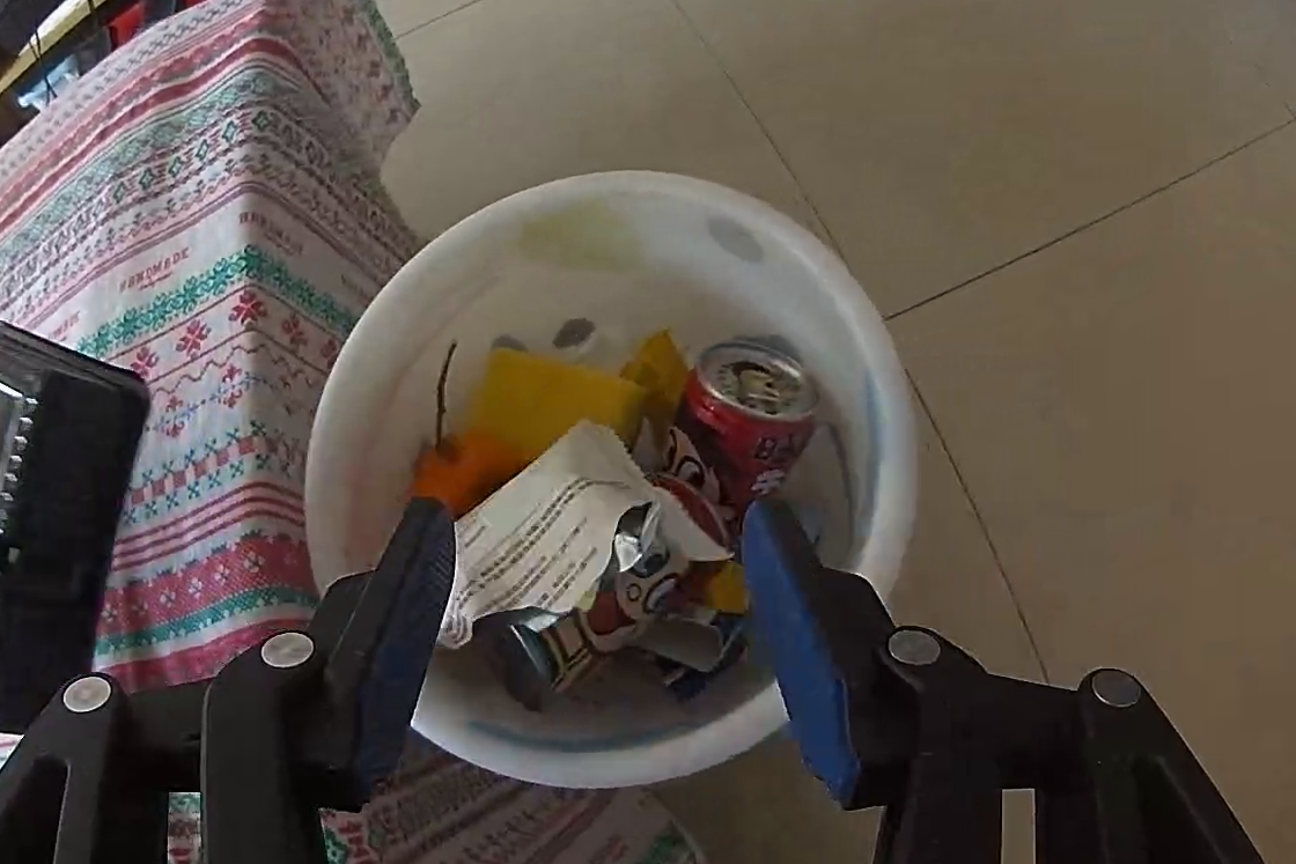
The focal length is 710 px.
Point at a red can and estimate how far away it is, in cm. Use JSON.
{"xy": [741, 428], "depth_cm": 23.7}
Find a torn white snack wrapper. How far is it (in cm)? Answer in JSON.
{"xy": [540, 543], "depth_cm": 19.9}
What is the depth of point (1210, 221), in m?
0.464
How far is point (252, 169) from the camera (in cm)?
29.1
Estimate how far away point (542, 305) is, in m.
0.271
